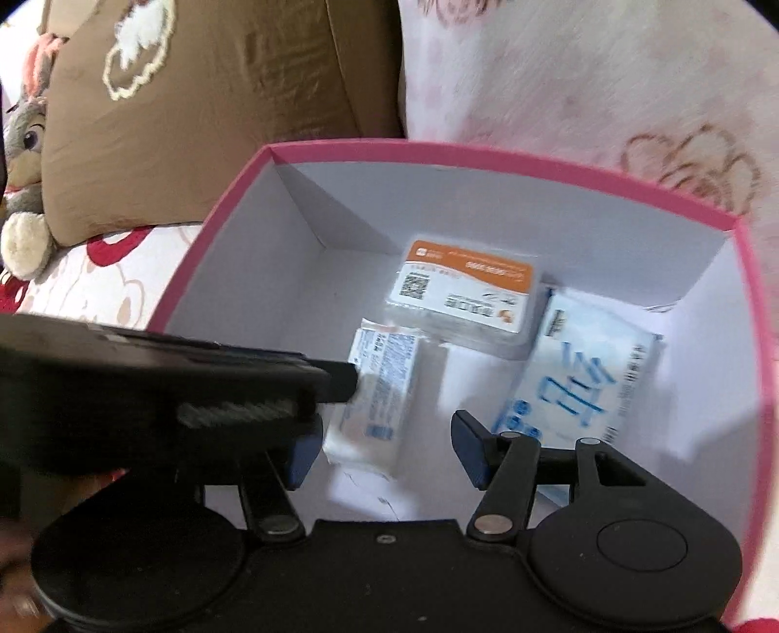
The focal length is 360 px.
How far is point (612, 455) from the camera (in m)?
0.078
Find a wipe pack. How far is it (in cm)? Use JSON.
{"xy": [580, 375], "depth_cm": 17.8}
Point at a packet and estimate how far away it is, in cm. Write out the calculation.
Location: (380, 390)
Edge pixels: (357, 466), (394, 332)
Apparent span = sqrt((394 - 357)^2 + (466 - 332)^2) = 139 px
Real span ≈ 8.1 cm
Depth = focal length * real span / apparent span = 360 * 8.1 / 139 = 21.0 cm
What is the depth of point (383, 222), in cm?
22.9
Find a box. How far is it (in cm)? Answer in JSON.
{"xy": [487, 161], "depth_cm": 15.8}
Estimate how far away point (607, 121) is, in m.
0.136
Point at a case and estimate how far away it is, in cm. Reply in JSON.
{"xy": [463, 297], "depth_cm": 20.5}
